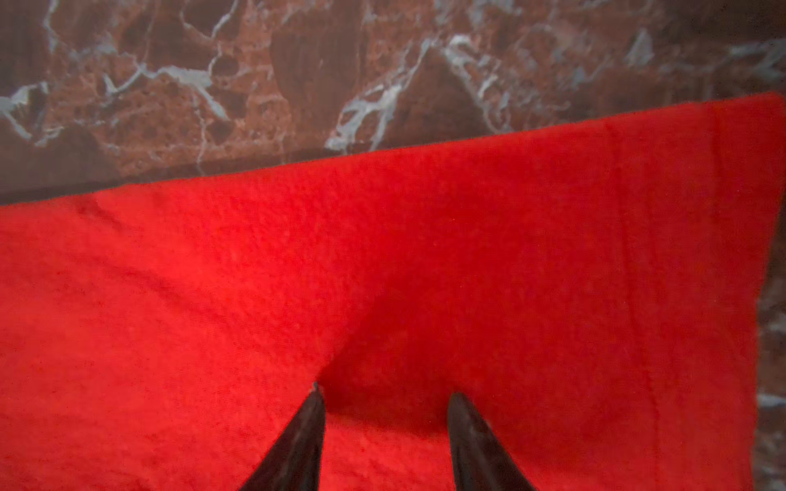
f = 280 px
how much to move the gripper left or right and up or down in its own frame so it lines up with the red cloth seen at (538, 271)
Move the gripper 48 mm right and 44 mm up.
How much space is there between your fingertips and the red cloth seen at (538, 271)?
65 mm away.
